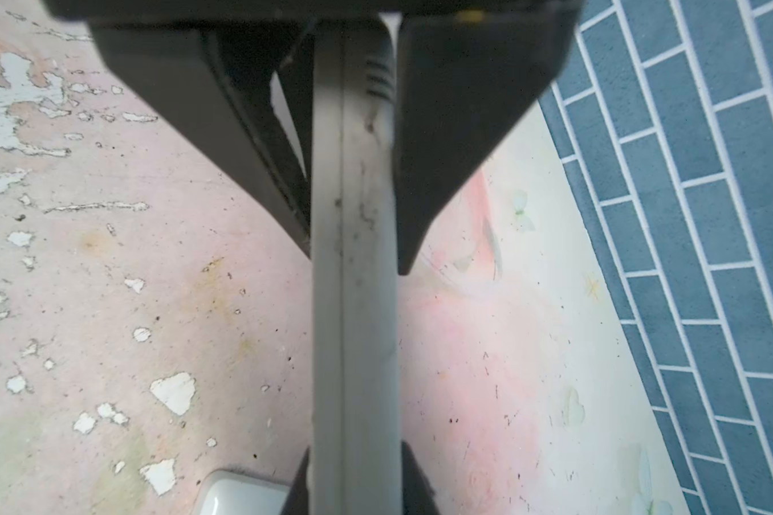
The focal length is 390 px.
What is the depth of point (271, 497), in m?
0.197
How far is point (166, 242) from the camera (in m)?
0.203
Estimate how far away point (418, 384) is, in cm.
28.5
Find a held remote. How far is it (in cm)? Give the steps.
Position in the image: (352, 347)
Opposite edges: (312, 300), (396, 299)
Apparent size = √((396 - 312)² + (300 - 299)²) = 84 px
Real size ≈ 1.5 cm
Distance = focal length × real size / apparent size = 390 × 1.5 / 84 = 7.0 cm
